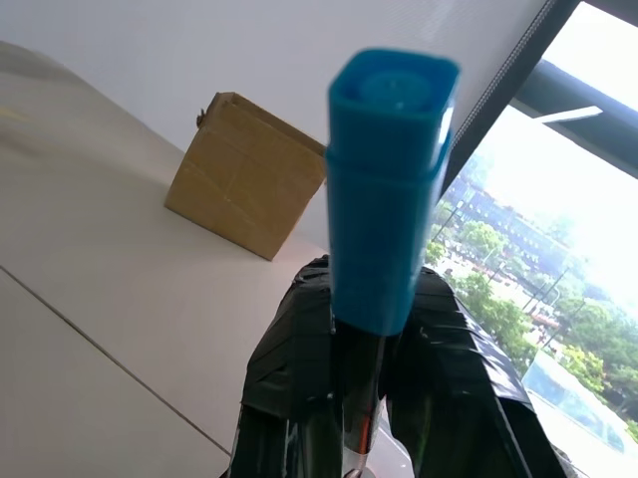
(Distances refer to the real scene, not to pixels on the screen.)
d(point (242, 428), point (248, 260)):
38 centimetres
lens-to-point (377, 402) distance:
7 centimetres
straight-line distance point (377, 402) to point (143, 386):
19 centimetres
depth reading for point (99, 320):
24 centimetres
